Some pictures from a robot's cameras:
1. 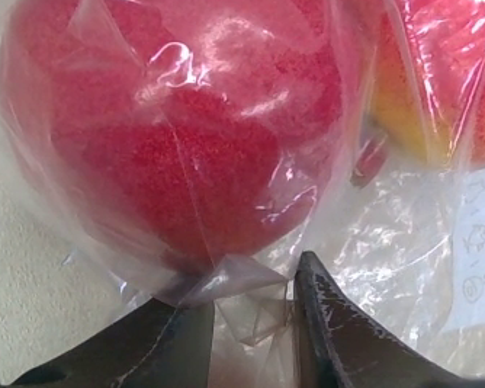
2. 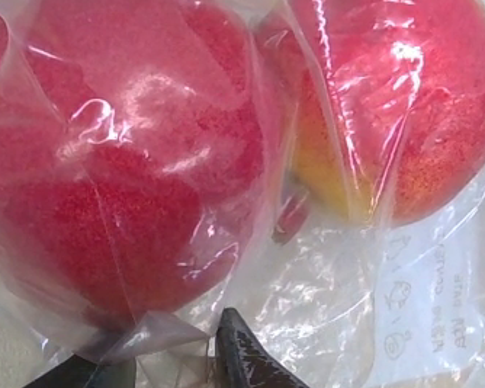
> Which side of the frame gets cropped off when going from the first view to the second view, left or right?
left
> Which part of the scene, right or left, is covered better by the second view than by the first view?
right
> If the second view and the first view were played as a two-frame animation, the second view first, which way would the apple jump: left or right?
right
